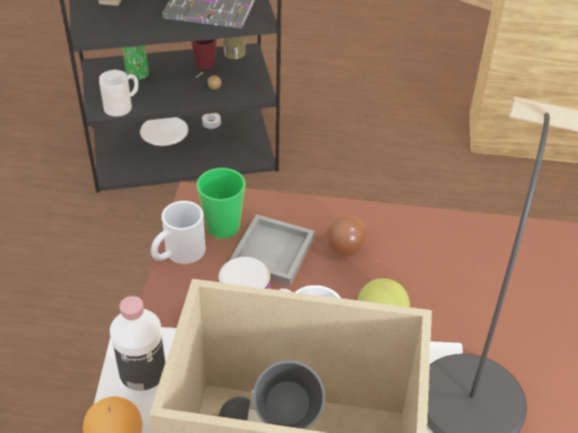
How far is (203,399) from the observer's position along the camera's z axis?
118.3 centimetres

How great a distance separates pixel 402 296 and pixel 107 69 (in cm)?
157.4

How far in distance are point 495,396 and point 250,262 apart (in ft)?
1.299

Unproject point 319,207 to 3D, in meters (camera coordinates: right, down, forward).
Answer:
(0.053, -0.017, 1.473)

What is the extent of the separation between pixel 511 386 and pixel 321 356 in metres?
0.290

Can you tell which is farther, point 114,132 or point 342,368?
point 114,132

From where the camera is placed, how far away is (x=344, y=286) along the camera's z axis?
1.343 metres

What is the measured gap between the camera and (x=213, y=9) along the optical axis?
2.291 m

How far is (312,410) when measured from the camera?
1023 millimetres

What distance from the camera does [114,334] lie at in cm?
111.6

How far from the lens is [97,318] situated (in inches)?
86.12

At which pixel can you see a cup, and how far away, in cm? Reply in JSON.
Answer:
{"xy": [221, 211], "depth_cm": 135.7}

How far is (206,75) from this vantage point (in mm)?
2522

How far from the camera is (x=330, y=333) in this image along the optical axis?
107.3 centimetres

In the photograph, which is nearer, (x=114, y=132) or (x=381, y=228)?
(x=381, y=228)

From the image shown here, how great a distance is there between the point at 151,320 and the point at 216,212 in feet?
0.945

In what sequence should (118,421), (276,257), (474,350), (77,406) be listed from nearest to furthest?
1. (118,421)
2. (474,350)
3. (276,257)
4. (77,406)

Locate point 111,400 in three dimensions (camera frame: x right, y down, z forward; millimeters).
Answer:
(-233, 242, 1103)
